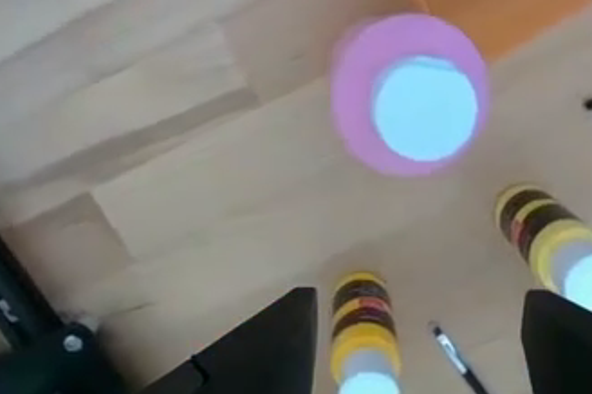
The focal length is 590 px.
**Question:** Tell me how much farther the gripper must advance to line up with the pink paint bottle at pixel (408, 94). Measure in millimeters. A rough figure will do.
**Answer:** 57 mm

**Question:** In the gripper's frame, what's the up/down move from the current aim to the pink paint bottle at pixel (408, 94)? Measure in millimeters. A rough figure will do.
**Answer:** Up by 32 mm

